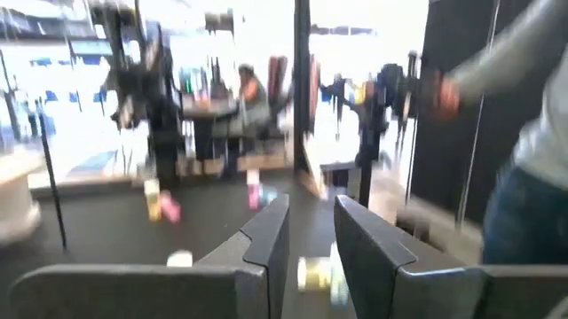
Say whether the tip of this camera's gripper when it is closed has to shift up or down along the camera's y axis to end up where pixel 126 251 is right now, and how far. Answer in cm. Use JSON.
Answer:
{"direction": "down", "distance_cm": 11.9}

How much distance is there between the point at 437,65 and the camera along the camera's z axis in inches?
84.88

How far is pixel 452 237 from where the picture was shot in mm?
2099

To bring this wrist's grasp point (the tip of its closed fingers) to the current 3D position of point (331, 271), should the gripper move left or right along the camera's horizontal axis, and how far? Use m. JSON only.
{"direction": "right", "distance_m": 0.044}

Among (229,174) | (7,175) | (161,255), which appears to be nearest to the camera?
(7,175)

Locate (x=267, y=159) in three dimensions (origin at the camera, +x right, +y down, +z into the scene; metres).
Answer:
(-0.058, -0.010, 0.896)

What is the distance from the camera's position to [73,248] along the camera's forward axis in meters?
0.448

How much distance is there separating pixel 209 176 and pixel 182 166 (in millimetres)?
87

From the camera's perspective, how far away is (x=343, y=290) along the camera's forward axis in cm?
34.5

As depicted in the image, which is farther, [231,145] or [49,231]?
[231,145]

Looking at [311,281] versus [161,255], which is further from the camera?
[161,255]

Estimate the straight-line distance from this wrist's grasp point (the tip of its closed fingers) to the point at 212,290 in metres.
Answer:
0.077

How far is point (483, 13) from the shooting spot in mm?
1802

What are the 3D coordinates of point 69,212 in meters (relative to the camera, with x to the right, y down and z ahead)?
(-0.435, 0.100, 0.570)

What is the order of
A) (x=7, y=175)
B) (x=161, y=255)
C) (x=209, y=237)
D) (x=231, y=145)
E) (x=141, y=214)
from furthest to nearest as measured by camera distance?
(x=231, y=145)
(x=141, y=214)
(x=209, y=237)
(x=161, y=255)
(x=7, y=175)

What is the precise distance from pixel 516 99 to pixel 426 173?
89.9 cm

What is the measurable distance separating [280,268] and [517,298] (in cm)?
5.4

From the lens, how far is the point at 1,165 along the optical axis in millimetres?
376

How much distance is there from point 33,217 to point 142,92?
30.0cm

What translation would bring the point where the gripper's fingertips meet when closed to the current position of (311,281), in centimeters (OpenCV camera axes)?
(2.2, 13.4, 25.9)

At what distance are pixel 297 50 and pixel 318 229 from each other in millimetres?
470

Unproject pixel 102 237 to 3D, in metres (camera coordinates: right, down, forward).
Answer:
(-0.309, 0.127, 0.478)

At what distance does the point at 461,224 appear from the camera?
2.230m

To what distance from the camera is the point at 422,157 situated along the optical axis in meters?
2.487

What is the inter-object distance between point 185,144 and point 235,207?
24.7cm

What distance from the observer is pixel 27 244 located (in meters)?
0.459

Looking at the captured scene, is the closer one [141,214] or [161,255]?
[161,255]
